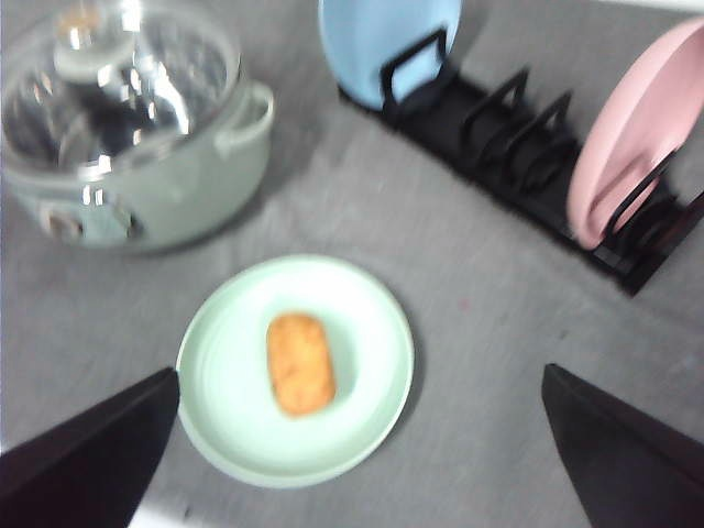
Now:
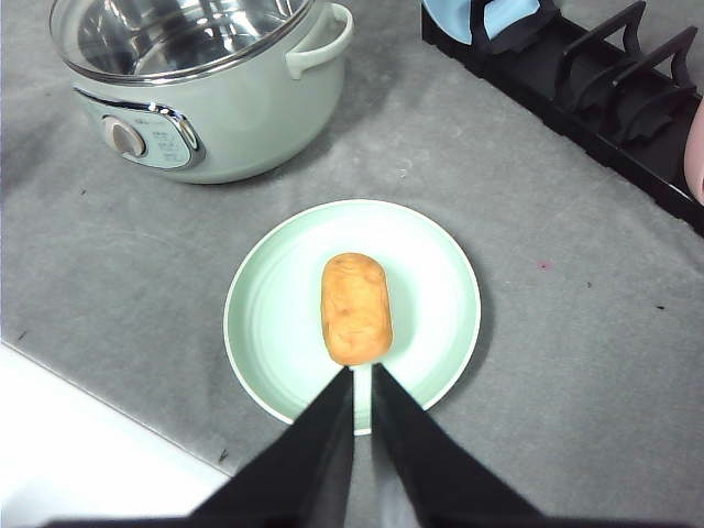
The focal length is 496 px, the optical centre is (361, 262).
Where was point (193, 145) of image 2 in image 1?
[128, 225]
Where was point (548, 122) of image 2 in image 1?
[457, 174]
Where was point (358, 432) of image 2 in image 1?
[311, 480]
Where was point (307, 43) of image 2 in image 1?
[234, 125]
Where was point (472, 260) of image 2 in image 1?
[402, 304]
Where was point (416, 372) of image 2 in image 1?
[359, 417]
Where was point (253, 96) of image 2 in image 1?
[188, 173]
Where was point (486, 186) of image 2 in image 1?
[409, 235]
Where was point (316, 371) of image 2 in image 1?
[267, 425]
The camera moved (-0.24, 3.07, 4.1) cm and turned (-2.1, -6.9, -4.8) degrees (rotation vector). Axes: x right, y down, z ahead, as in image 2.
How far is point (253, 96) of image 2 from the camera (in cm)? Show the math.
Same point in image 1: (188, 173)
Lens distortion: small
Corrected for the turn = (188, 173) rotated by (2.1, 6.9, 4.8) degrees = (260, 146)
Parallax in y = 146 - 96 = 50 px
Pixels from centre = 146 - 262 = -116 px
Depth = (focal length * move down - pixels from centre * move ahead) / parallax = (496 * 3.07 - (-116) * 4.1) / 50 = (1522.72 - (-475.6)) / 50 = 1998.32 / 50 = 40.0 cm
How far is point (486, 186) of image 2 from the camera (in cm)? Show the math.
Same point in image 1: (409, 235)
Lens distortion: small
Corrected for the turn = (409, 235) rotated by (2.1, 6.9, 4.8) degrees = (473, 223)
Parallax in y = 223 - 186 = 37 px
Pixels from centre = 223 - 262 = -39 px
Depth = (focal length * move down - pixels from centre * move ahead) / parallax = (496 * 3.07 - (-39) * 4.1) / 37 = (1522.72 - (-159.9)) / 37 = 1682.62 / 37 = 45.5 cm
